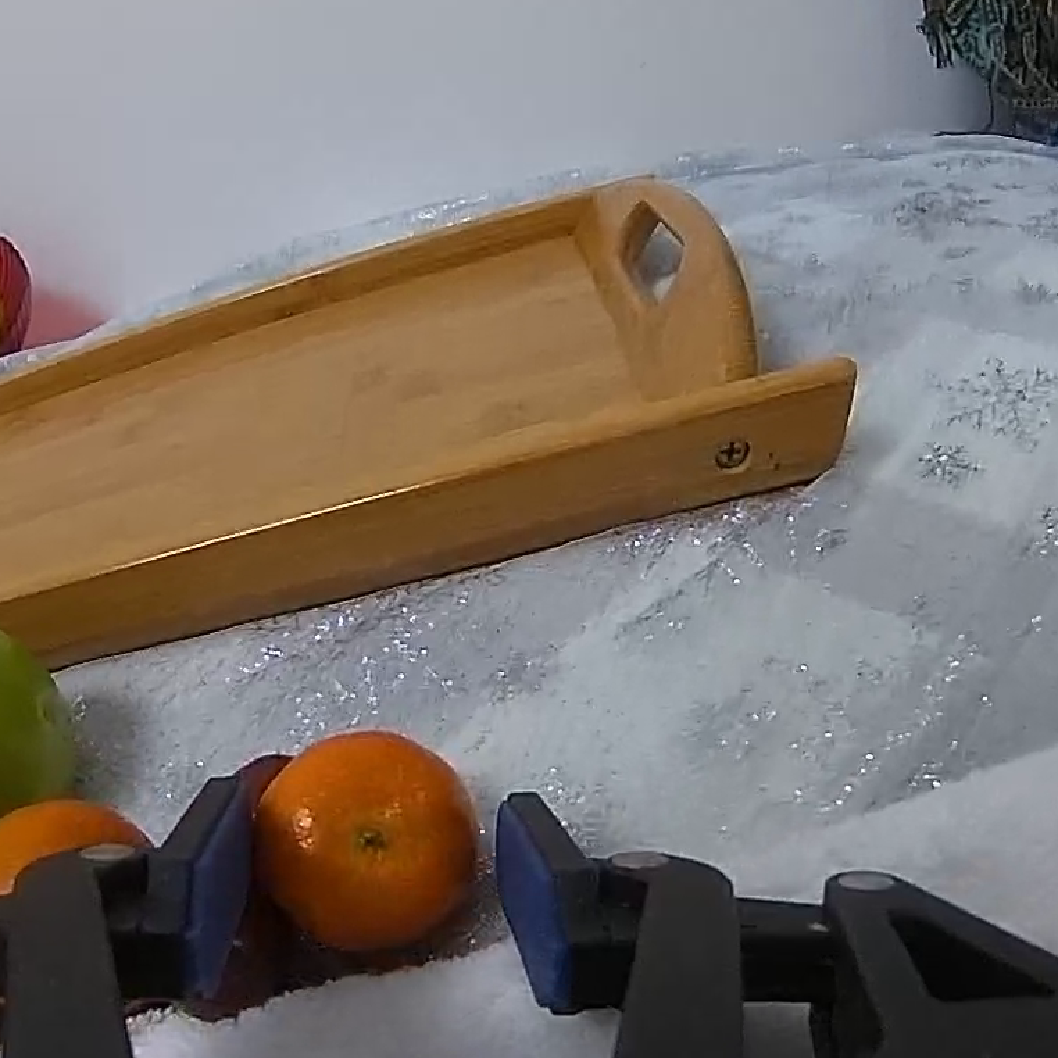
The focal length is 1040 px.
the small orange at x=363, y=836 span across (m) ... 0.031
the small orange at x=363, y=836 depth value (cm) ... 13.4
